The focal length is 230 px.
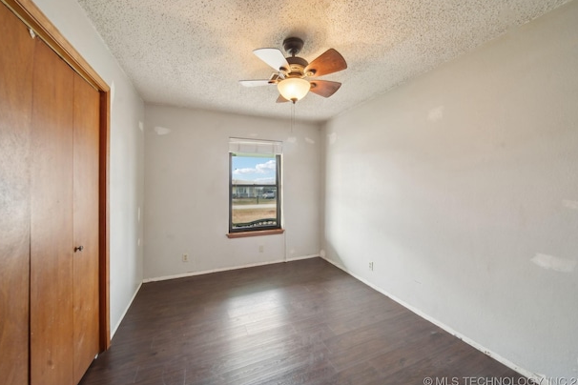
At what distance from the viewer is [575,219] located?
53.8 inches

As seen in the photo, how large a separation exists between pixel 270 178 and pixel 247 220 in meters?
0.82

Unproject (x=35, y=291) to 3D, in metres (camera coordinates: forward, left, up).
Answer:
(1.13, 1.24, -0.48)

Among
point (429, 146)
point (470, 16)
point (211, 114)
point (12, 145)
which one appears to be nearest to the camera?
point (12, 145)

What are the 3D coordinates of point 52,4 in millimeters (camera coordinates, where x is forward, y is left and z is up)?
(1175, 1216, 972)

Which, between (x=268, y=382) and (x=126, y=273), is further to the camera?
(x=126, y=273)

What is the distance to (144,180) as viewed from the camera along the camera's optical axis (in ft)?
10.2

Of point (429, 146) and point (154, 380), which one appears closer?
point (154, 380)

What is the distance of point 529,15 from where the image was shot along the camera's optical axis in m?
1.49

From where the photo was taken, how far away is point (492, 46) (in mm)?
1741

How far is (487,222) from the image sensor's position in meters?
1.79

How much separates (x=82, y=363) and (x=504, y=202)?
128 inches

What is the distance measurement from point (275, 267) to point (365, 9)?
3352mm

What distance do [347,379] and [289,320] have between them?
0.79m

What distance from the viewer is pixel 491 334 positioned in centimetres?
178

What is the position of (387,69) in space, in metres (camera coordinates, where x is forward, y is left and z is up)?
(2.20, -0.98, 1.22)

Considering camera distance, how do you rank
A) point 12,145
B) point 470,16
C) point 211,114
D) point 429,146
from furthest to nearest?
point 211,114
point 429,146
point 470,16
point 12,145

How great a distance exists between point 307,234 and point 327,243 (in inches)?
15.2

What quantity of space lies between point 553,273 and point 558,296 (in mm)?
143

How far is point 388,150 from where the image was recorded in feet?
8.90

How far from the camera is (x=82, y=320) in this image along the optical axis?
1584 millimetres

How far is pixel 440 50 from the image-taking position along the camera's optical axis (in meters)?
1.88
